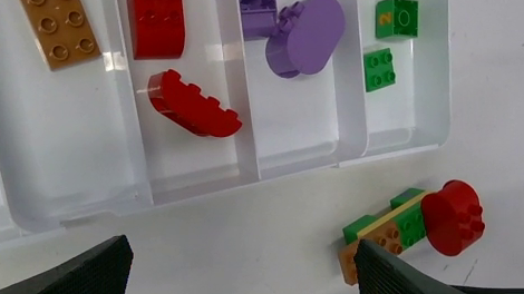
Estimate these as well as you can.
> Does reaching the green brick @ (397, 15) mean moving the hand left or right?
Right
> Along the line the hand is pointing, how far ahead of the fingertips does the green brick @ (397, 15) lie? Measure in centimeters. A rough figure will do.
Roughly 27 cm
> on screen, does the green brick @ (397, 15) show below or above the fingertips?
Above
